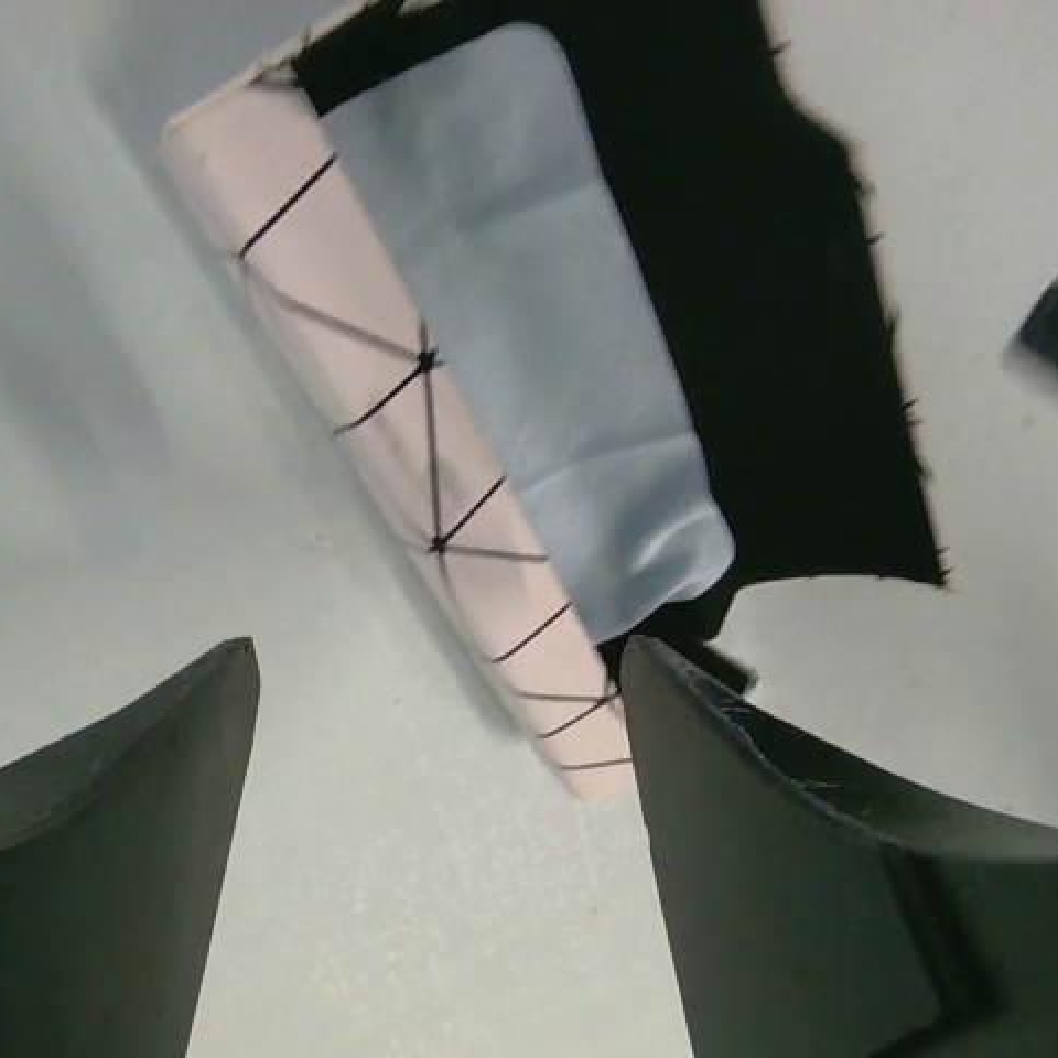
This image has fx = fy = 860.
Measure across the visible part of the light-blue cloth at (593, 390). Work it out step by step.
Actual size: about 13.1 cm
Opposite edges: (429, 62), (696, 597)
Size in the image = sqrt((696 - 429)^2 + (597 - 62)^2) = 598 px
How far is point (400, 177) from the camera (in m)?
0.164
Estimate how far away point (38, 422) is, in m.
0.156
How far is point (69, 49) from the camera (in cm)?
13.9
